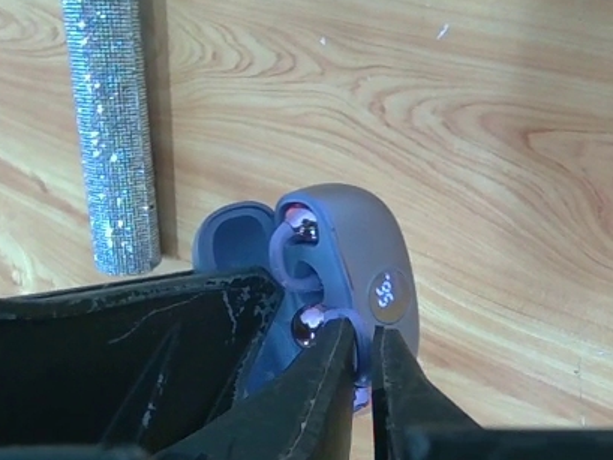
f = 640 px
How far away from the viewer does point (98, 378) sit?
approx. 13.3cm

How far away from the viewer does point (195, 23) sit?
approx. 36.3cm

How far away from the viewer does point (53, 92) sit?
approx. 46.5cm

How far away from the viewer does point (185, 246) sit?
approx. 41.1cm

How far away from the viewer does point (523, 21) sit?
approx. 24.6cm

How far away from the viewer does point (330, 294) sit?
approx. 16.6cm

